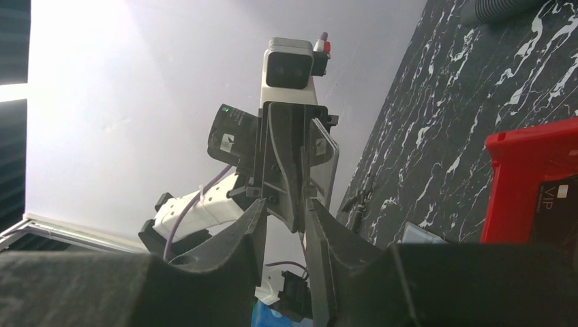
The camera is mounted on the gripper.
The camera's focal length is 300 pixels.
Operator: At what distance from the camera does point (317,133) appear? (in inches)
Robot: Roughly 10.2 in from the viewpoint.
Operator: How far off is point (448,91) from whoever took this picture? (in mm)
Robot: That's 475 mm.
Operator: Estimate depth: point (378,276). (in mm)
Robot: I'd estimate 42 mm.
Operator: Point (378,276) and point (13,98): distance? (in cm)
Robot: Best guess: 290.9 cm.
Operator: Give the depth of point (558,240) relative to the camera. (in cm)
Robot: About 23.2 cm.
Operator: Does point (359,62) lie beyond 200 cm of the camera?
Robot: no
